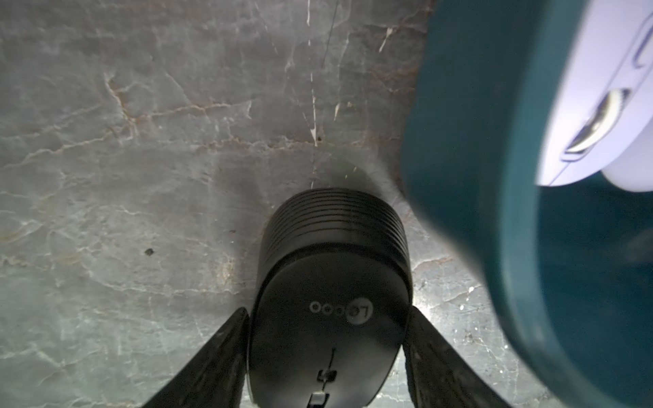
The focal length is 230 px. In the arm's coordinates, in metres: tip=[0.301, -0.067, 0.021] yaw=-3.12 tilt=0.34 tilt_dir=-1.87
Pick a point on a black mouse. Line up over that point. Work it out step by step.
Black mouse: pixel (309, 373)
Going straight down, the gripper lands at: (326, 324)
Offset right in the image ≈ -0.007 m
Offset up in the image ≈ -0.005 m
Image right, in the arm's axes = (cos(yaw), sin(yaw)) = (cos(-3.12), sin(-3.12)) = (-1.000, -0.022)
Image up, in the arm's axes = (-sin(yaw), cos(yaw)) = (0.022, -1.000)
Move = offset right × image right + offset up × image up = -0.007 × (-1.000, -0.022) + (-0.005) × (0.022, -1.000) = (0.007, 0.005) m
Target = tip + move = (0.301, -0.067) + (0.007, 0.005) = (0.308, -0.062) m
Length of the move = √(0.007² + 0.005²) = 0.009 m
Lined up before the move (within 0.02 m)? 0.009 < 0.02, so yes
